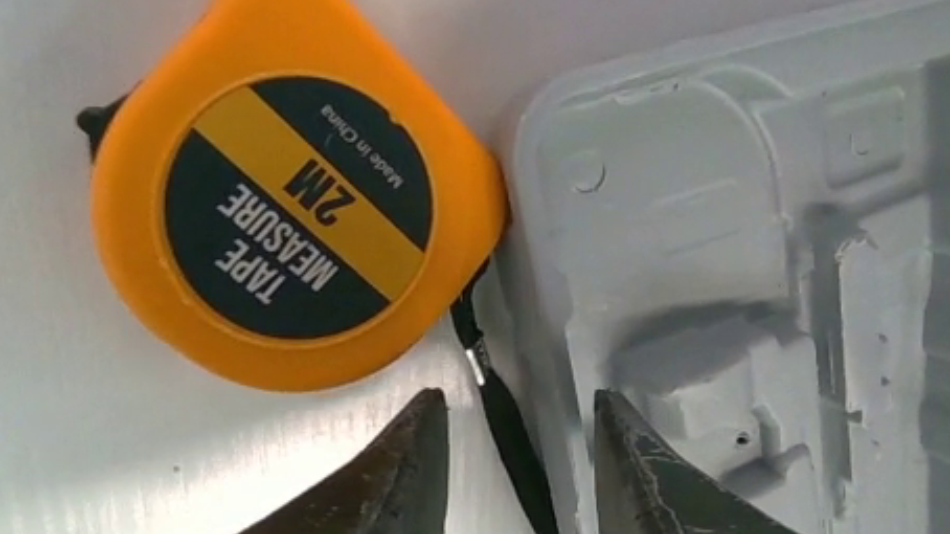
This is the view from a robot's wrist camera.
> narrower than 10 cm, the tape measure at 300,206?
yes
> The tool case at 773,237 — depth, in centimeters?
approximately 18.9 cm
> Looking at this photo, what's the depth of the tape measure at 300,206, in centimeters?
approximately 12.5 cm
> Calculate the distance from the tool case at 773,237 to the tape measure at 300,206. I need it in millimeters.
approximately 112 mm
